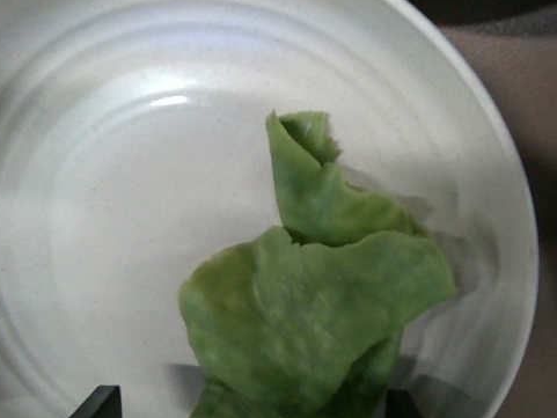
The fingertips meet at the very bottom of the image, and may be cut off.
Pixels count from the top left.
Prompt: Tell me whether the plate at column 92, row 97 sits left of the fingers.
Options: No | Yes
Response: Yes

